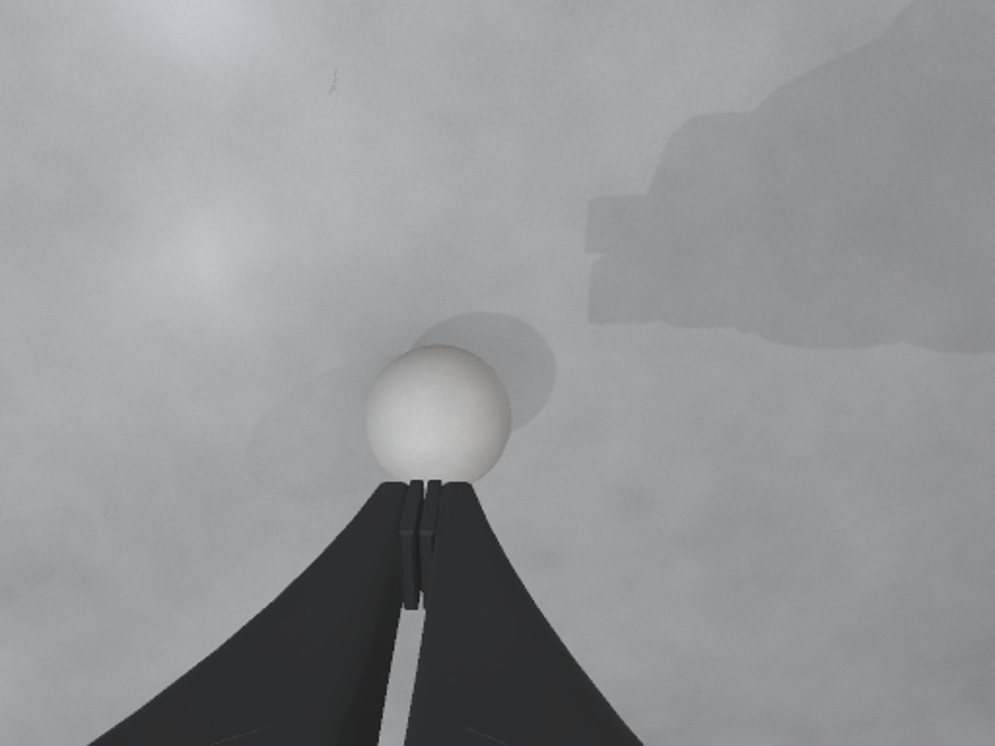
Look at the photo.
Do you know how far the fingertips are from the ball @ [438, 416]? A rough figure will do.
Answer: 5 cm.
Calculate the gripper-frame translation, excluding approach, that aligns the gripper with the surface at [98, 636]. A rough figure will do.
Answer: 12 cm left, 10 cm down.
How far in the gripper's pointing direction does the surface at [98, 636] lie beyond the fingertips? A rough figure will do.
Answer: 8 cm.
